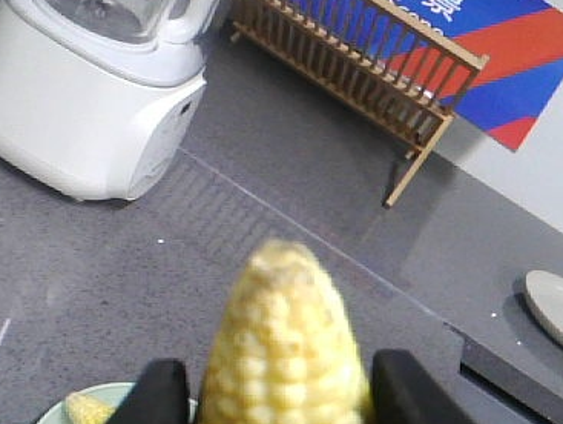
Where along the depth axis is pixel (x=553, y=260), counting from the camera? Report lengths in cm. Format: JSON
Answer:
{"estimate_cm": 136.0}
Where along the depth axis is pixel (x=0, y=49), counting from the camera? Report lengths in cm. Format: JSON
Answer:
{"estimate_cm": 73.6}
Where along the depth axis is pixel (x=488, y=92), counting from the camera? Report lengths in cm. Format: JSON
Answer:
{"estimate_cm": 126.2}
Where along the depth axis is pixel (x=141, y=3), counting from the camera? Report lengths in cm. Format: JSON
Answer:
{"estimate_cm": 79.4}
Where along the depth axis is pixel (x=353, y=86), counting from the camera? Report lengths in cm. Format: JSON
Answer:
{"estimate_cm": 135.3}
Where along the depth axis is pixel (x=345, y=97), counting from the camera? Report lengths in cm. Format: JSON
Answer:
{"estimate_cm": 139.0}
